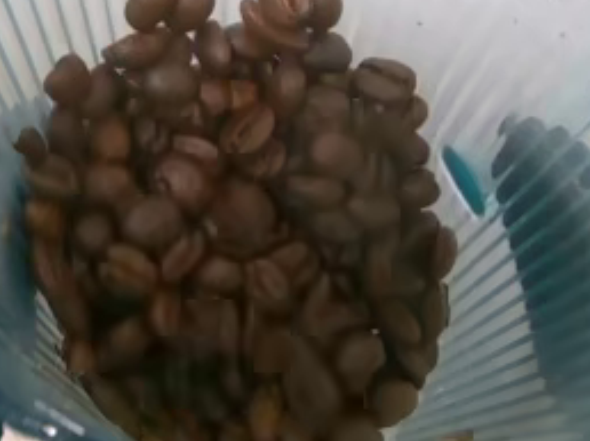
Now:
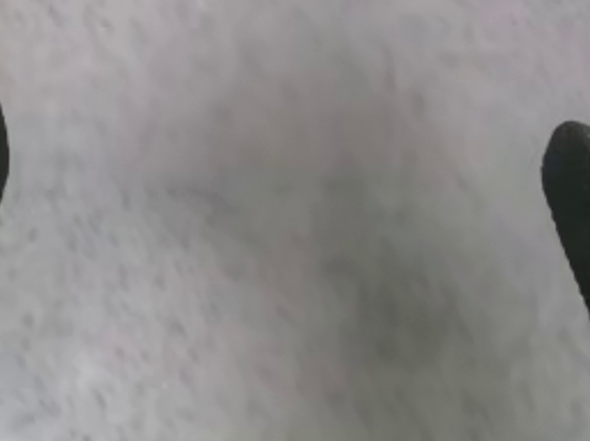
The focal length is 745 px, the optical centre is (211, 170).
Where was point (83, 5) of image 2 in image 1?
out of view
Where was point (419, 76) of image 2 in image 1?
out of view
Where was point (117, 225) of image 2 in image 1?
out of view
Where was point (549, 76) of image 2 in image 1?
out of view
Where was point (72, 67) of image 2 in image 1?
out of view
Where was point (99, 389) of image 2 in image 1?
out of view
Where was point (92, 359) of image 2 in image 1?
out of view
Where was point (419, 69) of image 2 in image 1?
out of view
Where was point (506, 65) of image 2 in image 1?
out of view
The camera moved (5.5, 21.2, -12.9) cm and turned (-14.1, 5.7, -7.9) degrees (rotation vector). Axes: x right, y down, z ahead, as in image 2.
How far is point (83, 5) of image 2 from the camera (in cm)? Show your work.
In image 1: out of view, so can't triangulate
Depth ≈ 37.3 cm
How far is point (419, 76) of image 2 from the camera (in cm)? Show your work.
In image 1: out of view, so can't triangulate
Depth ≈ 38.4 cm
